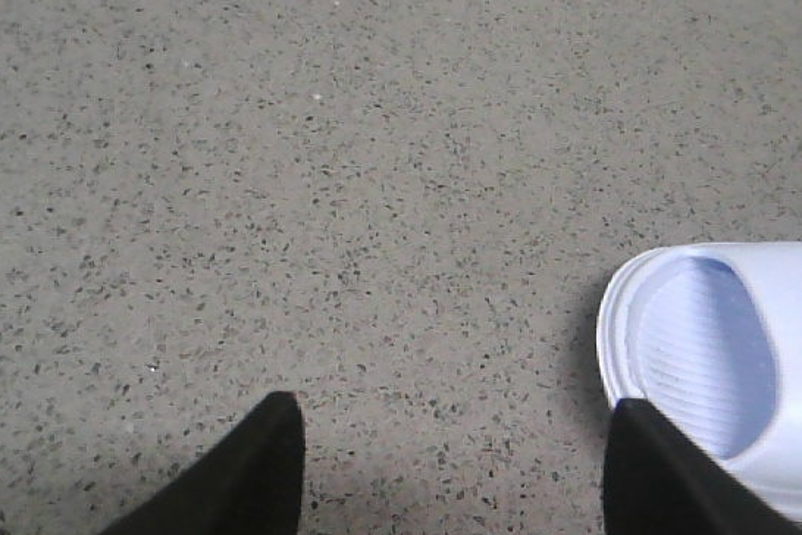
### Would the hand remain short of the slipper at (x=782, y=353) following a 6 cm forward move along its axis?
yep

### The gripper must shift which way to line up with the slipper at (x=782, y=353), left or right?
right

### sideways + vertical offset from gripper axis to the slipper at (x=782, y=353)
9.8 cm to the right, 3.7 cm down

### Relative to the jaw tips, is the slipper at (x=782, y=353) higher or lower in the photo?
higher

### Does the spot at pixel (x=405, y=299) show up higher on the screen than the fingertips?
yep

